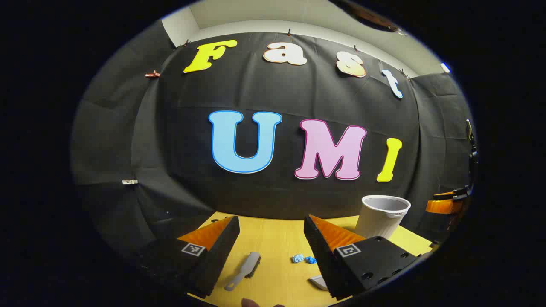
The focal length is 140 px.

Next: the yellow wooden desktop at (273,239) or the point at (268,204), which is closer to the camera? yellow wooden desktop at (273,239)
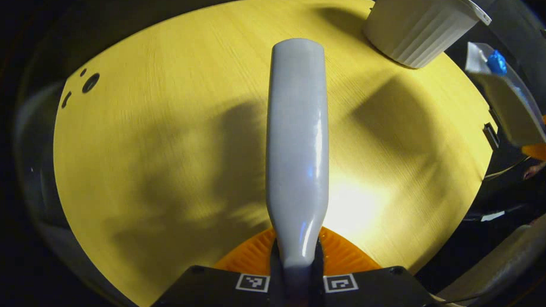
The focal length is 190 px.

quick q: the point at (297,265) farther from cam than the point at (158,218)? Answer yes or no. No.
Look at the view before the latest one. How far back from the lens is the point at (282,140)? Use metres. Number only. 0.539
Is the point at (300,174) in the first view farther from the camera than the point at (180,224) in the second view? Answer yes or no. Yes.
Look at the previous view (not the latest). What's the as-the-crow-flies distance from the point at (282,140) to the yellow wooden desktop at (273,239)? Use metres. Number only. 0.490
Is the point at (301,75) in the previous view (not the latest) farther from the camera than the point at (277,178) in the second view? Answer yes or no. Yes.
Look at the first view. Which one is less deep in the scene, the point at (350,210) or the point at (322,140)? point at (322,140)
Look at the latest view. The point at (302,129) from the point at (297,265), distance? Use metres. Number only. 0.082
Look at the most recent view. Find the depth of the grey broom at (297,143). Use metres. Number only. 0.091
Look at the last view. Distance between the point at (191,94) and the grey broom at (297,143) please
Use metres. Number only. 0.147
